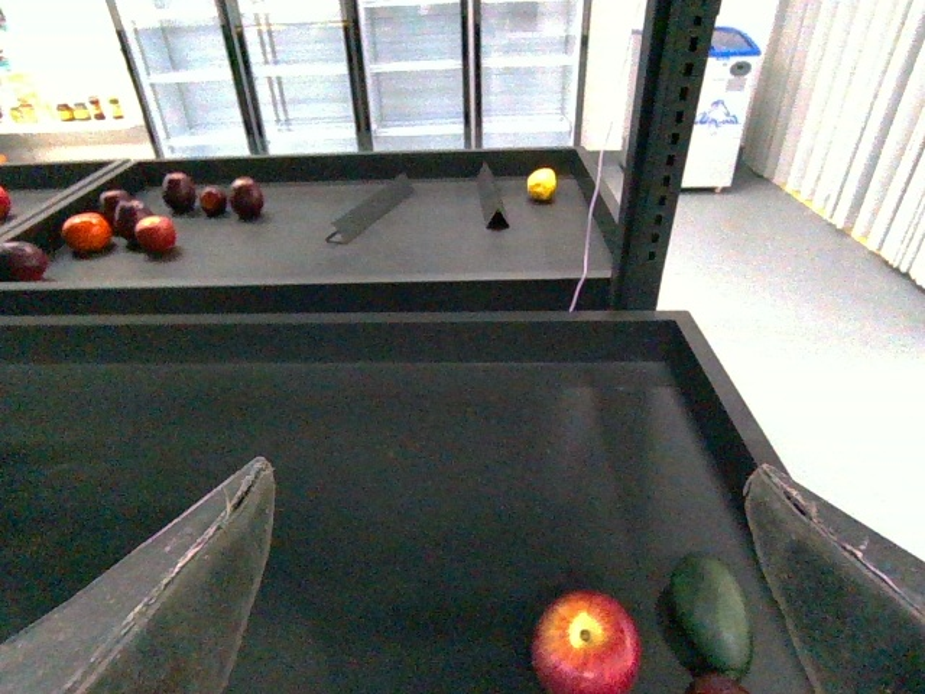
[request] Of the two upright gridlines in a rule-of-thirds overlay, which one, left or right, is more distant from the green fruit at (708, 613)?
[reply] left
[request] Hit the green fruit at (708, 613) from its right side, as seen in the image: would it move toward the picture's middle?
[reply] yes
